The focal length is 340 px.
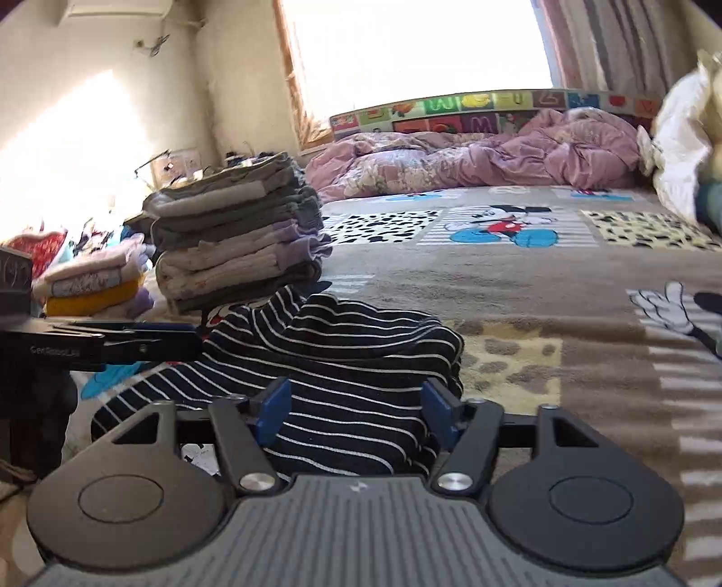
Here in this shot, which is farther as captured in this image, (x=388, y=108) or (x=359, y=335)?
(x=388, y=108)

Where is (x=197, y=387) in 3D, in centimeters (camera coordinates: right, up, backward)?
(-9.8, -5.0, -18.8)

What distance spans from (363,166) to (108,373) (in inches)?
50.83

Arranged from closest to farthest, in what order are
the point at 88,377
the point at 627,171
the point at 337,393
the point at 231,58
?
the point at 337,393
the point at 88,377
the point at 627,171
the point at 231,58

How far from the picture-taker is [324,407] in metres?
0.159

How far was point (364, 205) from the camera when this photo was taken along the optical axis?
3.605 ft

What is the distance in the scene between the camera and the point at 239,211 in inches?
17.28

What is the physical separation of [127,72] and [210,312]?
2.098 metres

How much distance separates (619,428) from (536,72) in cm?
172.0

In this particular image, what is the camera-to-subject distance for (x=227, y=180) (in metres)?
0.431

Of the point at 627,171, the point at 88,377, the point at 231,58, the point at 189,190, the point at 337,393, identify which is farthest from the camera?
the point at 231,58

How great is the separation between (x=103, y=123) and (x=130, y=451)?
2139 mm

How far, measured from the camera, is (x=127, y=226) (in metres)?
1.211

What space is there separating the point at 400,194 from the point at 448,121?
1.938 feet

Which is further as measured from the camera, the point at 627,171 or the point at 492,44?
the point at 492,44

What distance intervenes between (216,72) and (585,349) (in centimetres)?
256.8

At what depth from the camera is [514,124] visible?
1.260 metres

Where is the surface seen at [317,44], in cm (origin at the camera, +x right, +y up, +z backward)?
(-22.9, 152.1, -151.8)

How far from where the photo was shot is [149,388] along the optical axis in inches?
6.91

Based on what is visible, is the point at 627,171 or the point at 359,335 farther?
the point at 627,171

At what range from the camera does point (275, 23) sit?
1.479 meters

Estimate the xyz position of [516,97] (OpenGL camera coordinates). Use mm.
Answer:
(725, 941, -1184)

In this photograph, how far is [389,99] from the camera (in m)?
1.528
